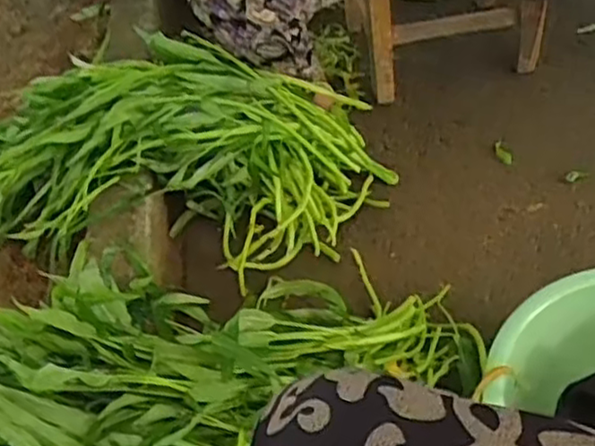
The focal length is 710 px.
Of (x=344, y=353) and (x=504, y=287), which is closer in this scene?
(x=344, y=353)

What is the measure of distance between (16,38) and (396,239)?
1.083m

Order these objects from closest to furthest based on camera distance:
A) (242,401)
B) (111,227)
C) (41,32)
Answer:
(242,401)
(111,227)
(41,32)

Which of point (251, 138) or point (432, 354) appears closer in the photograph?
point (432, 354)

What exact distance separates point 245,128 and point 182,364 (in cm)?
43.9

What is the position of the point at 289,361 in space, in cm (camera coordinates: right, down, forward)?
(-0.9, 16.0, 82.1)

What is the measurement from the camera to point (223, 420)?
72.9 cm

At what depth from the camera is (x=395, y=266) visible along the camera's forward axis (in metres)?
1.090

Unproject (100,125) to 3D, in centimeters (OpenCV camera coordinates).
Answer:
(-27.0, -13.3, 98.3)

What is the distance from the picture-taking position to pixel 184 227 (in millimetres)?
1165

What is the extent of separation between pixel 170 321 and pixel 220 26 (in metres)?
0.427

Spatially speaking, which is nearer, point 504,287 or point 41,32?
point 504,287

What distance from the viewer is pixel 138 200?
1.031 metres

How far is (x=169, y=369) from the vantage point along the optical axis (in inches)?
28.76

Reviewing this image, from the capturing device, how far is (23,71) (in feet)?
5.033

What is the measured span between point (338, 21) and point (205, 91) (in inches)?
27.88

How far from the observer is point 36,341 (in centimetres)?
75.7

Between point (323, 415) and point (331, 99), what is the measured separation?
88.6cm

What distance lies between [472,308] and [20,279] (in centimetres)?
68.6

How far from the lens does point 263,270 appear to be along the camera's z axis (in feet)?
3.519

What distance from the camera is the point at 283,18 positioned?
40.29 inches

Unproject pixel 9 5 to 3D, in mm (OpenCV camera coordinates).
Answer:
(-709, -534, 1766)

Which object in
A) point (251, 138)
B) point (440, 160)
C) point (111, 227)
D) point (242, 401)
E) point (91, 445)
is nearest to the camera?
point (91, 445)
